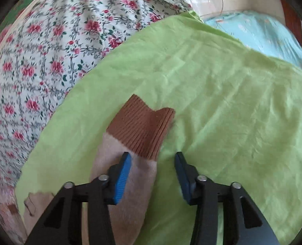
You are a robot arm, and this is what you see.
Camera distance of the surface at x=87, y=127?
Answer:
17.7 cm.
What depth would a depth sensor at the camera report for the surface at x=104, y=32?
Answer:
23.5 cm.
Find the distance between the surface at x=72, y=115 and the camera.
Answer:
21.6 cm.
What distance is the surface at x=158, y=196 from the camera at?
Answer:
10.7 cm.
How far away from the viewer does the surface at x=67, y=180 sit?
Answer:
15.1 cm.
Okay, the surface at x=149, y=63 versus the surface at x=98, y=30: which one's closer to the camera?
Answer:
The surface at x=149, y=63.
Next, the distance between the surface at x=104, y=32 and the surface at x=67, y=180.
Answer:
34.6 cm.
